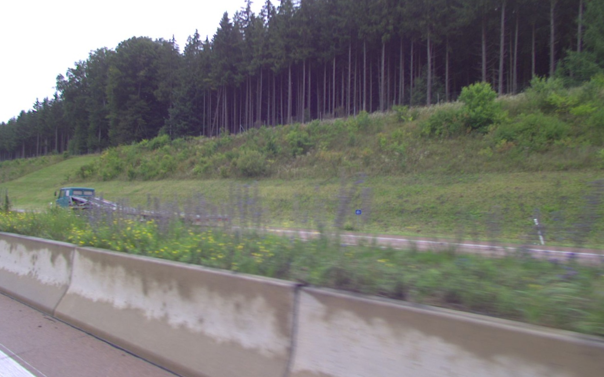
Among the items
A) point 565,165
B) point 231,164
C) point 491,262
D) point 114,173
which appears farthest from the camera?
point 114,173

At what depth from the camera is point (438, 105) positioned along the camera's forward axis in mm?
45572

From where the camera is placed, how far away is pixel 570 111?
34.1 m

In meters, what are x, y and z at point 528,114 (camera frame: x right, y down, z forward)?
(16.56, -5.27, 32.49)

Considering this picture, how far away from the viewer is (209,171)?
4901cm

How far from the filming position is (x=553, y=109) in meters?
35.8

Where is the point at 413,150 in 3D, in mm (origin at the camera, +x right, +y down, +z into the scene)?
(9600, -3195, 37651)

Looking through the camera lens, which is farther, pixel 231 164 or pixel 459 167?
pixel 231 164

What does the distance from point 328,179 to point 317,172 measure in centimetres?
209

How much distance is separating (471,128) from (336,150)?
1269 cm

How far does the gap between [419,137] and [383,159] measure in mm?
5546

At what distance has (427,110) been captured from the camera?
152 ft

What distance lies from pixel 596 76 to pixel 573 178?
66.7 feet

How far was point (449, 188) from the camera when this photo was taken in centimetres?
2908

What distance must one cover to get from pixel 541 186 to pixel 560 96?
42.6 feet

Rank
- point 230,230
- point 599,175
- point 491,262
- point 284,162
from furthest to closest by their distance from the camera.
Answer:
1. point 284,162
2. point 599,175
3. point 230,230
4. point 491,262

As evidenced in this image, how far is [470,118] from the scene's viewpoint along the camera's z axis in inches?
1425

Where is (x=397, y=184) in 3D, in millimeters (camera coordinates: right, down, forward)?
(7060, -303, 32169)

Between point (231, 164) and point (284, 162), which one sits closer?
point (284, 162)

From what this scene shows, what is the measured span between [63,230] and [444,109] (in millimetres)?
42604

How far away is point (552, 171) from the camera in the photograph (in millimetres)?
27233

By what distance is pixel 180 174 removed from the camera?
53.4 m
